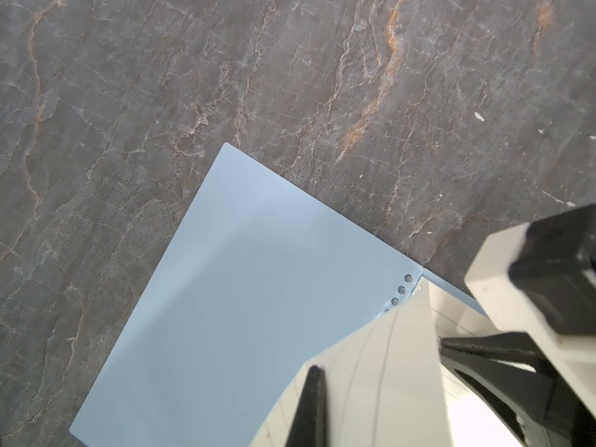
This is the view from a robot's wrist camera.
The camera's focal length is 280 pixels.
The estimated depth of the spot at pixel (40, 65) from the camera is 26.4cm.
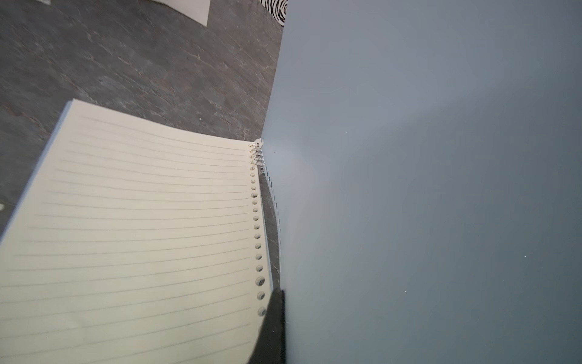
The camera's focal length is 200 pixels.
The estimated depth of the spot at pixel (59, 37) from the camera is 20.9cm.
